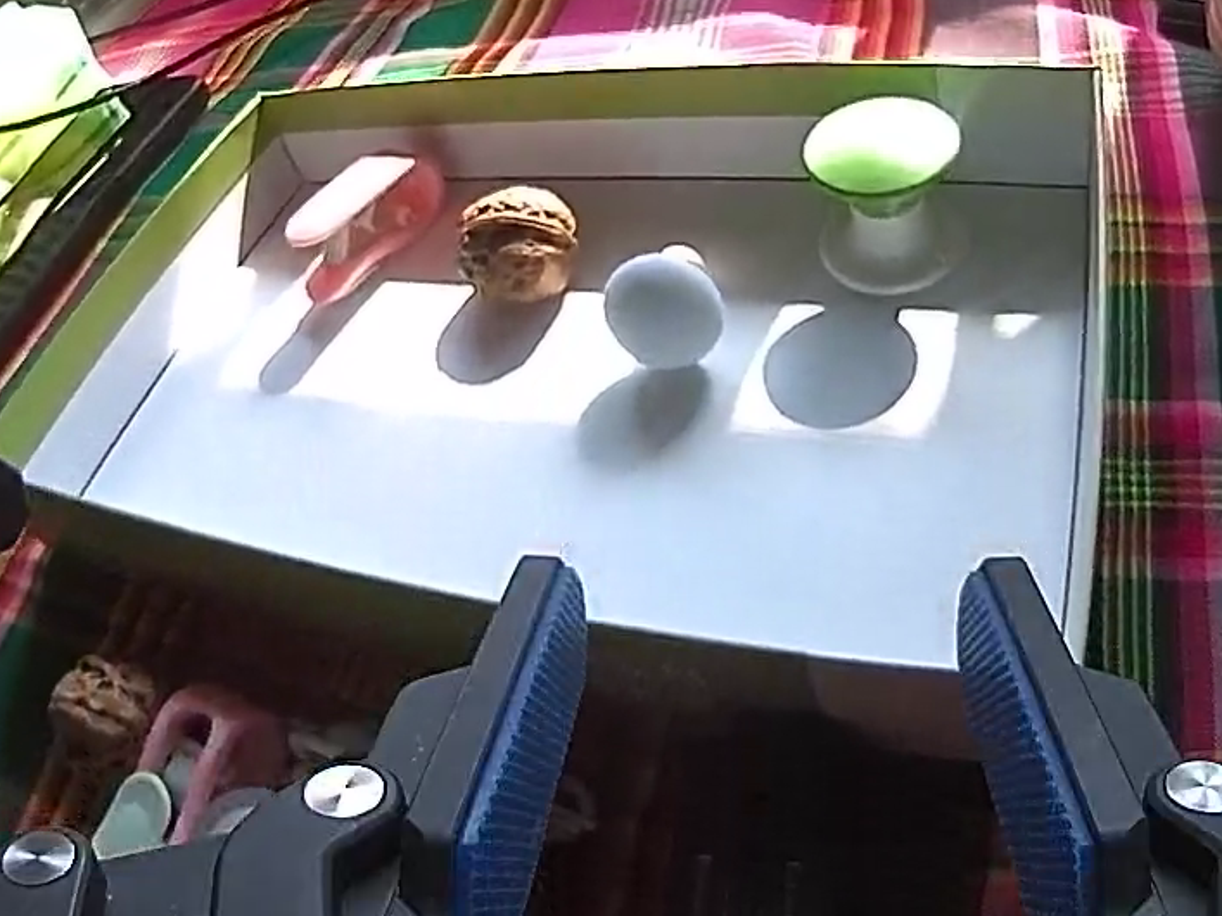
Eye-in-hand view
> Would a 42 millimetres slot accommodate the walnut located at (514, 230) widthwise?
yes
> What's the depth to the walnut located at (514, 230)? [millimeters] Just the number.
241
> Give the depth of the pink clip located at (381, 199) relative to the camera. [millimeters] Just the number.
267
